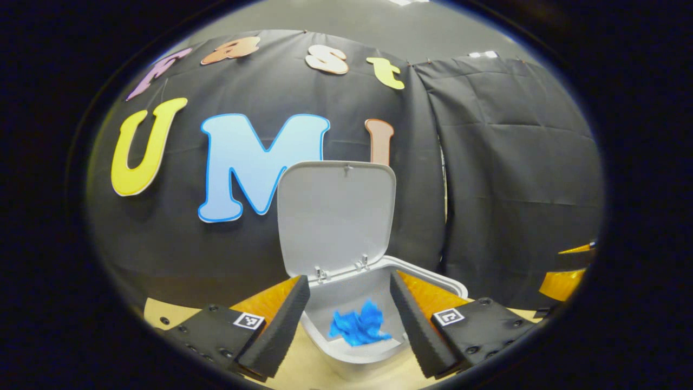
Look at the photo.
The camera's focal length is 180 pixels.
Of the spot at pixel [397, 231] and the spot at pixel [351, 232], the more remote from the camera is the spot at pixel [397, 231].
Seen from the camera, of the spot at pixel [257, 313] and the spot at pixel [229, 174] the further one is the spot at pixel [229, 174].
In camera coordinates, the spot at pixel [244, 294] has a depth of 386 millimetres.
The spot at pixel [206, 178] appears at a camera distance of 341 millimetres.
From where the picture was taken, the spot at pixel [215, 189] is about 355 millimetres away.
